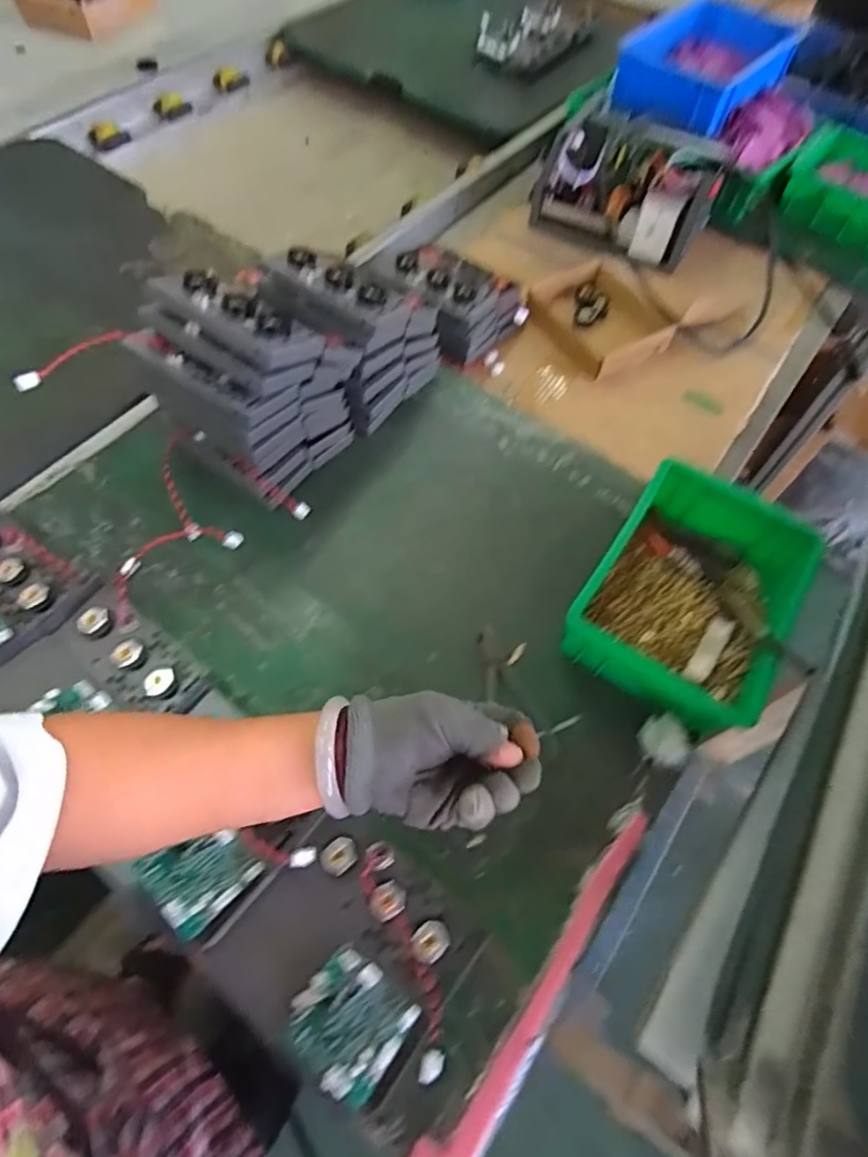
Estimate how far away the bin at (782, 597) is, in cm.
60.0
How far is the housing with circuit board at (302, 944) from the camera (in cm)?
44.5
